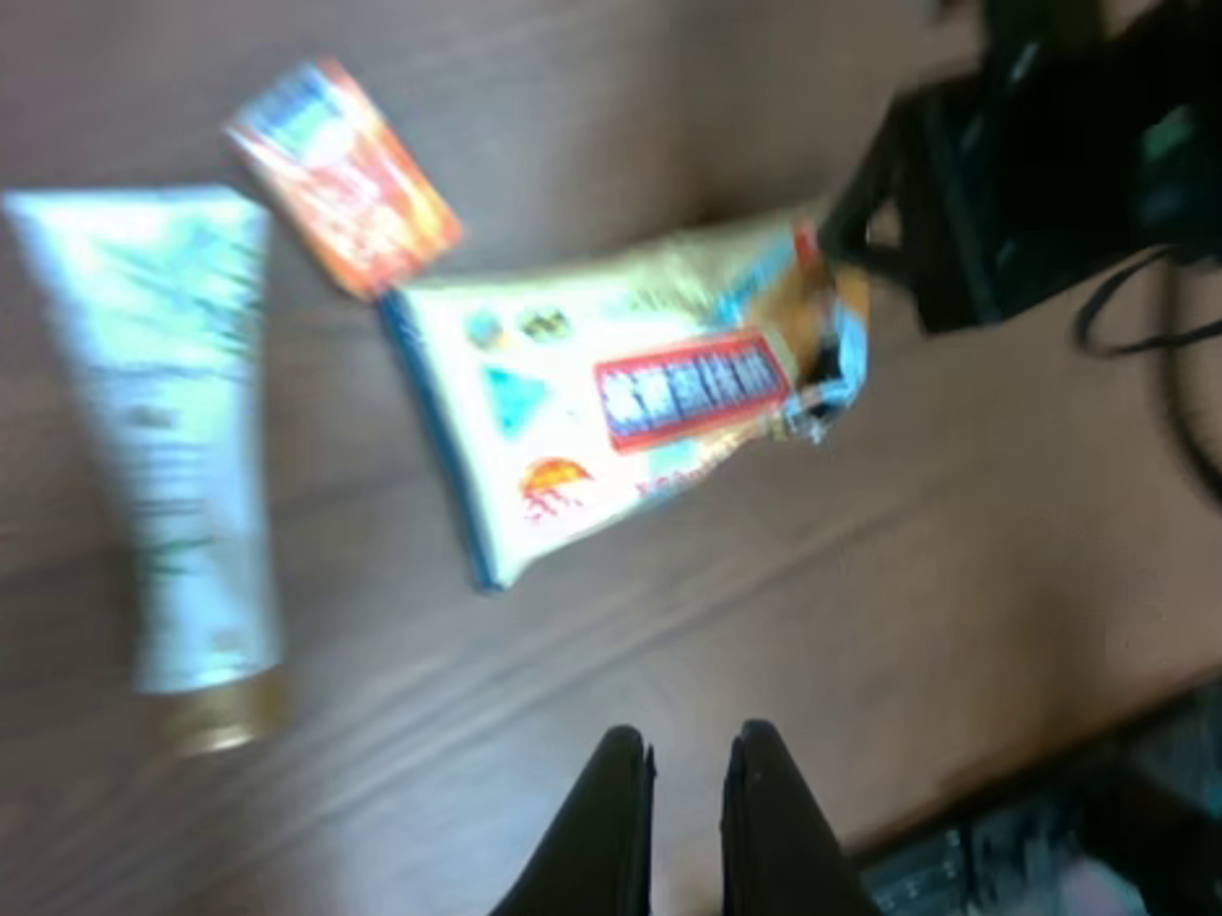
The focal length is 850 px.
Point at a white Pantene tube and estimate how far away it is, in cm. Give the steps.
Pixel: (146, 258)
Opposite edges: (134, 191), (152, 694)
Size in the image = sqrt((152 - 134)^2 + (694 - 191)^2) = 503 px
Real size: about 19.0 cm
Distance = focal length * real size / size in the image = 850 * 19.0 / 503 = 32.1 cm
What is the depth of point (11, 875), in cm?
34.5
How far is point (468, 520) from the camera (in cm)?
39.1
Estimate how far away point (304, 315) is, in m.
0.353
